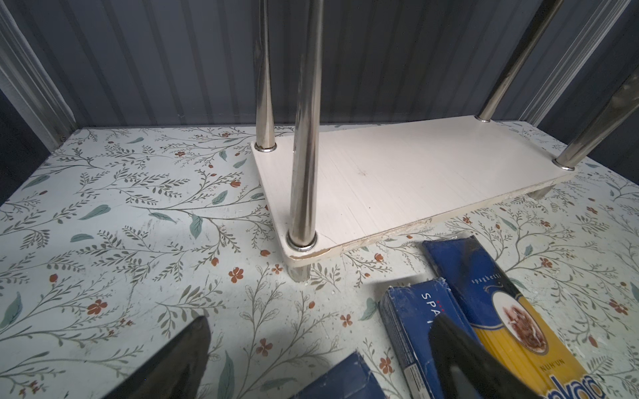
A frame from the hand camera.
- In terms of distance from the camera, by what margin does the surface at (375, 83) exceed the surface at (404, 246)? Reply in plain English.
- Approximately 23.0 centimeters.
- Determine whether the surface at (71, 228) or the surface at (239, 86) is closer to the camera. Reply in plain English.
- The surface at (71, 228) sits closer.
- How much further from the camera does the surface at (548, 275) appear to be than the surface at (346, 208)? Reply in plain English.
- Close to 4.5 centimeters.
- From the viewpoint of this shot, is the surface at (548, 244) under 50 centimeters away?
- Yes.
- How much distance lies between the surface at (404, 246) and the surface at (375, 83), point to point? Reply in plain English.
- About 39.4 centimeters apart.
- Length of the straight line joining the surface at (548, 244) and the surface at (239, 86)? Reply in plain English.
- Close to 60.8 centimeters.
